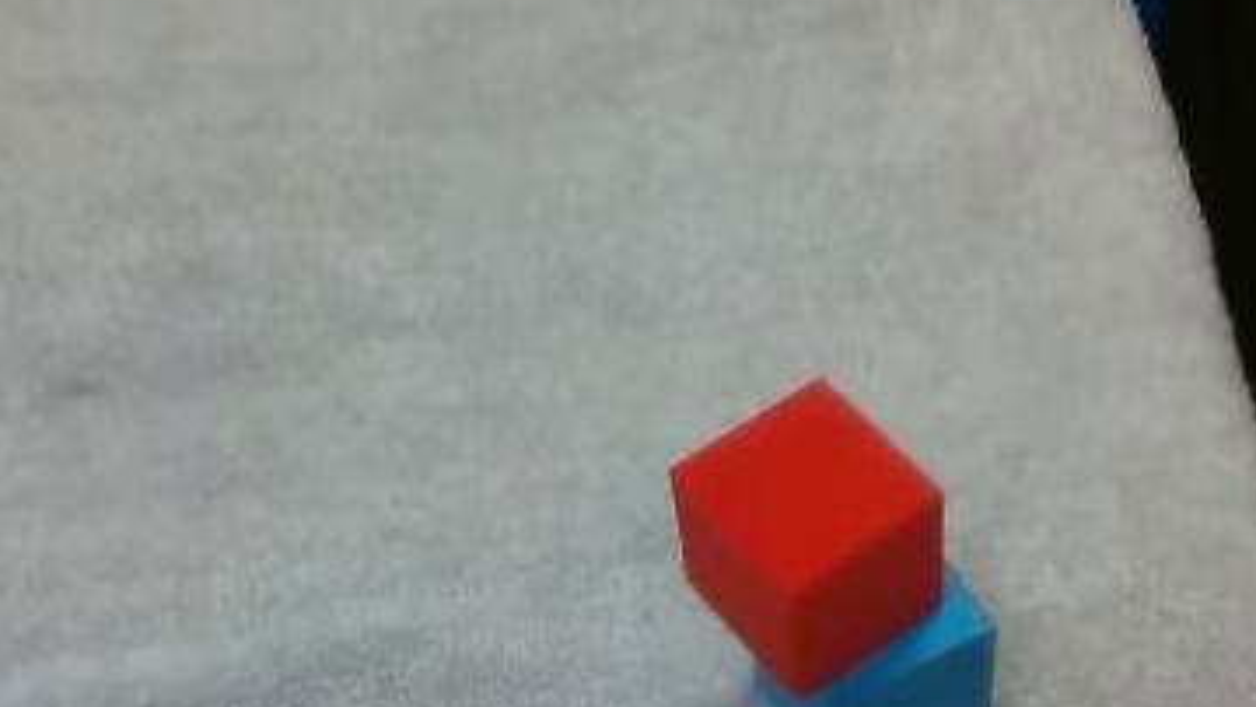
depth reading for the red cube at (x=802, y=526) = 39 cm
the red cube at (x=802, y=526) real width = 5 cm
